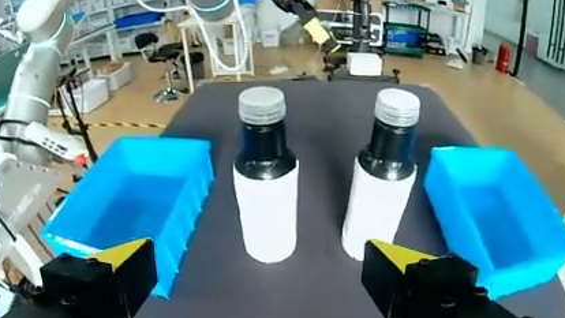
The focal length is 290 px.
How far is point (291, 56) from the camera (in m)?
3.500
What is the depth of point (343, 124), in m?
0.592
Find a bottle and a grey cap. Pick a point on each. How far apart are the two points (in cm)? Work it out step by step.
Bottle: pixel (384, 179), depth ≈ 24.9 cm
Grey cap: pixel (262, 104), depth ≈ 23.1 cm
Difference across the image ≈ 12.7 cm
Depth difference = 24.9 - 23.1 = 1.8 cm
Total distance = √(difference across the image² + depth difference²) = √(12.7² + 1.8²) = 12.8 cm
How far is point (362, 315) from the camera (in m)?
0.256
